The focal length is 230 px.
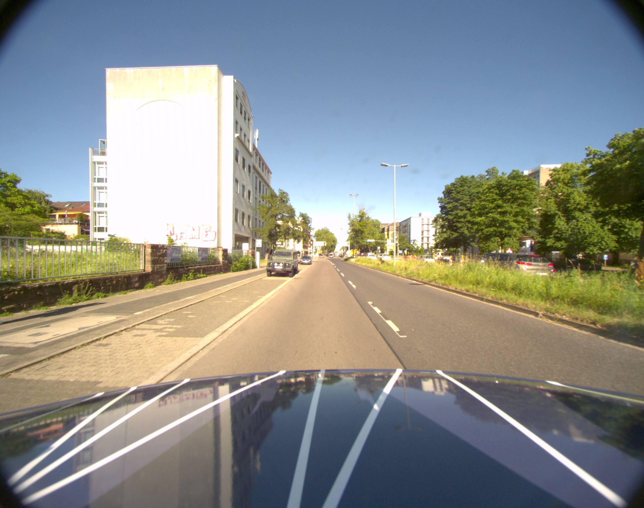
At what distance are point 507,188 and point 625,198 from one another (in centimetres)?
1240

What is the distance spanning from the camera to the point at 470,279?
891cm

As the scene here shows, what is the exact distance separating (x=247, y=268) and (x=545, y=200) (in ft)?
177

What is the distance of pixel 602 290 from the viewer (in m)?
4.79

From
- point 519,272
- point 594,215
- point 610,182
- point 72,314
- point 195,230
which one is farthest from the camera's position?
point 594,215

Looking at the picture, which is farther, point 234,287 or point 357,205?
point 357,205

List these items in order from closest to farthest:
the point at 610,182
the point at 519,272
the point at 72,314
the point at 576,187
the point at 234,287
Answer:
the point at 72,314 < the point at 519,272 < the point at 234,287 < the point at 610,182 < the point at 576,187

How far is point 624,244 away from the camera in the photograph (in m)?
34.6

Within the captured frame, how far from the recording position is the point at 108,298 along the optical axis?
7.57m

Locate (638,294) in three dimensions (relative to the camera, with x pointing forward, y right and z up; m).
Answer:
(5.00, 6.98, -0.84)

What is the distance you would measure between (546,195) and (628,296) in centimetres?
4801

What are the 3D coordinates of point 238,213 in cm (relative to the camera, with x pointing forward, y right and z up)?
(2773, -1044, 527)

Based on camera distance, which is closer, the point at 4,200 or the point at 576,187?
the point at 4,200

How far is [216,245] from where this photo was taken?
2454 centimetres

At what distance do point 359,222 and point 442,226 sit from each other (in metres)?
17.3

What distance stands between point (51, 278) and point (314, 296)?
8.78m

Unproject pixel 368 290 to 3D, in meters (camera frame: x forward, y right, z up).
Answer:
(10.10, 2.02, -1.53)

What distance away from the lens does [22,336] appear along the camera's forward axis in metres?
4.31

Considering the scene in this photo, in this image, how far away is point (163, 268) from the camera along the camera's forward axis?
10.2 meters

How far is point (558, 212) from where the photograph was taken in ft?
128

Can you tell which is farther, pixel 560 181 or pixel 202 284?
pixel 560 181

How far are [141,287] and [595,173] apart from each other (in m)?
31.9

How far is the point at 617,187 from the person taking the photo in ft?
53.6
